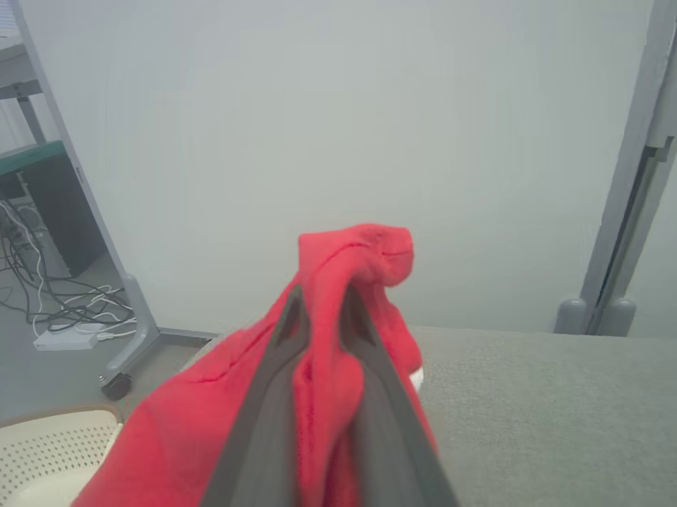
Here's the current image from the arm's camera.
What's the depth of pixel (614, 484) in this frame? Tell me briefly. The distance between the lens and pixel (614, 484) is 0.208 m.
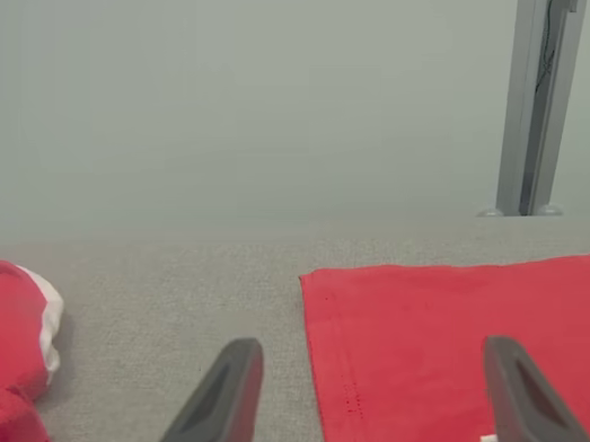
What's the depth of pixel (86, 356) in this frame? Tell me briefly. The distance between the lens and pixel (86, 356) is 0.302 m.
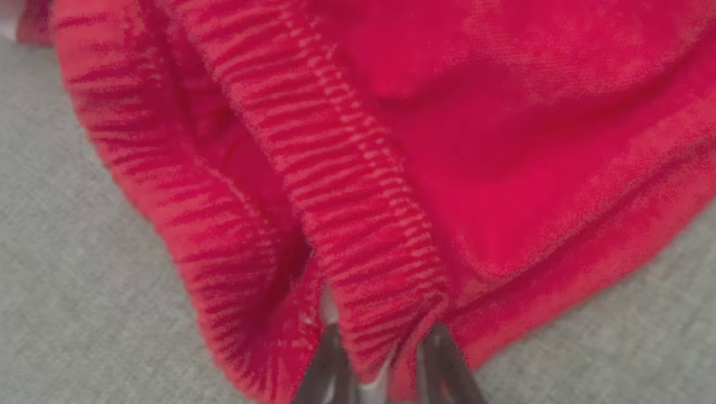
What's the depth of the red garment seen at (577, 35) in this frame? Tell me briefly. The distance between the lens and the red garment seen at (577, 35) is 0.097 m.
